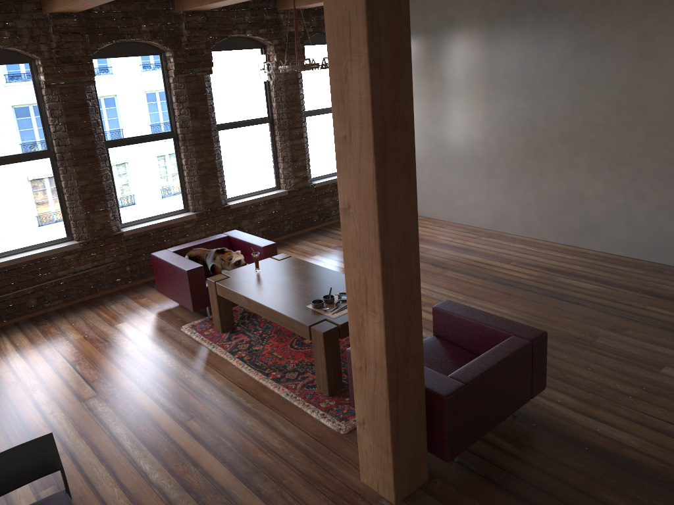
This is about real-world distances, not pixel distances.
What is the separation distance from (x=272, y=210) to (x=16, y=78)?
3.53 metres

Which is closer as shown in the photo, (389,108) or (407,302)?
(389,108)

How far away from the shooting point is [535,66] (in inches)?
277

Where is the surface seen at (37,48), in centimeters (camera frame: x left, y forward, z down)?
(308, 598, -181)

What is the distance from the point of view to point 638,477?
134 inches

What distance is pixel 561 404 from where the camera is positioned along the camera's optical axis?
4131 millimetres

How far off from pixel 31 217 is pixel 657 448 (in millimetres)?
6202

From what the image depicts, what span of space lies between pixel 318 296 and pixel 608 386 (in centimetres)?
233

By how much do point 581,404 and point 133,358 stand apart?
12.3 feet

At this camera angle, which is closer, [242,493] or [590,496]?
[590,496]

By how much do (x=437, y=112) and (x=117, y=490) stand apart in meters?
6.39

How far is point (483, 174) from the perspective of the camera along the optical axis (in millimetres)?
8003

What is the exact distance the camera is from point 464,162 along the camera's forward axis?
820cm

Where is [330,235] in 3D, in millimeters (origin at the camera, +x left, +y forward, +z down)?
(91, 8475, 138)

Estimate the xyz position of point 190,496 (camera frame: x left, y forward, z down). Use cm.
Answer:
(89, 353, 164)

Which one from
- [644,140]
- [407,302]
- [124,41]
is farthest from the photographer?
[124,41]

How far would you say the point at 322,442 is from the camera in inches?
155

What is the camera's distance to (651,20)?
5.97 metres

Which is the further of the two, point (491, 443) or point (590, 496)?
point (491, 443)

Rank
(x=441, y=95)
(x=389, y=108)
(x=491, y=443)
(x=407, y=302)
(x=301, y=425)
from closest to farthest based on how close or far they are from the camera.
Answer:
(x=389, y=108) → (x=407, y=302) → (x=491, y=443) → (x=301, y=425) → (x=441, y=95)

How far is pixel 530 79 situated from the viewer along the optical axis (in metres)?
7.14

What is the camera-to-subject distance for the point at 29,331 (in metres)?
6.04

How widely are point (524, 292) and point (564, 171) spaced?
191cm
